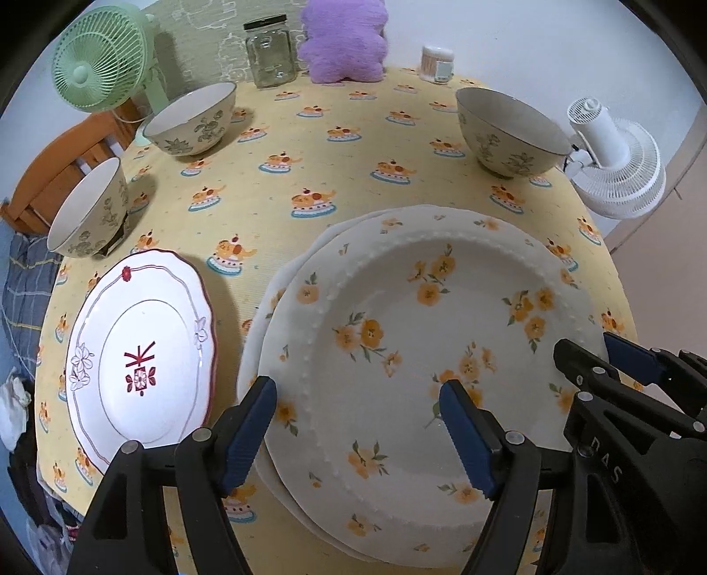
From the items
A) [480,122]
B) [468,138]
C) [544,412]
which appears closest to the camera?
[544,412]

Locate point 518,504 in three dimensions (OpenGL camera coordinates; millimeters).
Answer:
(39, -47, -44)

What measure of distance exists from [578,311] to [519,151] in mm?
140

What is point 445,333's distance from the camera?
15.2cm

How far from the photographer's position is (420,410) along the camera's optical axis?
0.143m

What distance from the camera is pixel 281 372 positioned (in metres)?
0.124

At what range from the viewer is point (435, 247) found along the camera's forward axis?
14.6 centimetres

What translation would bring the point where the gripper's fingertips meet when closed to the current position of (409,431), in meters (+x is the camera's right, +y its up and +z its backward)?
(0.029, -0.033, -0.007)

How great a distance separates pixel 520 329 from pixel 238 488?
0.663 ft

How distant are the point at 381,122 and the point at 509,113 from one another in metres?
0.154

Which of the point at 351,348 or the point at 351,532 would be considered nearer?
the point at 351,532

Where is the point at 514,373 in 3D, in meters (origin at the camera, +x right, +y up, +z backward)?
(0.094, -0.039, -0.140)

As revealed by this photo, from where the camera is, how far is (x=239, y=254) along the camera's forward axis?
19.8cm

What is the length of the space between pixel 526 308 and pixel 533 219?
13.1cm

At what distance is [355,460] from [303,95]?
1.455ft

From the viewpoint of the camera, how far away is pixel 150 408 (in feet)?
0.479

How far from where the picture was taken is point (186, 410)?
14.0cm

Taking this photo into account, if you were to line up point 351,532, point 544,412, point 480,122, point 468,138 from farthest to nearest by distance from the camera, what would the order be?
point 468,138 → point 480,122 → point 544,412 → point 351,532

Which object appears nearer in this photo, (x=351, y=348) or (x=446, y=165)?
(x=351, y=348)

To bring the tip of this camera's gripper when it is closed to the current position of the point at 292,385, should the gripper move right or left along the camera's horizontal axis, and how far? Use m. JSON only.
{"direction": "left", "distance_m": 0.030}

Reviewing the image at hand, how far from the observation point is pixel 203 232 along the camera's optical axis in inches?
8.21

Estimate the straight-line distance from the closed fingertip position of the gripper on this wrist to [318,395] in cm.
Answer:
2.0

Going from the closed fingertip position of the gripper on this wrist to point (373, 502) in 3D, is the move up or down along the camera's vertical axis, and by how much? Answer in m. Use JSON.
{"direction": "down", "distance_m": 0.056}

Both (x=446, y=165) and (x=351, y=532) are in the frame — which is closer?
(x=351, y=532)

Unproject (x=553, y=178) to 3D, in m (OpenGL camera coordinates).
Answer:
(0.243, 0.161, -0.243)

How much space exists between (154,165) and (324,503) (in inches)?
16.86

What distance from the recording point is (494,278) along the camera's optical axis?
14.6 centimetres
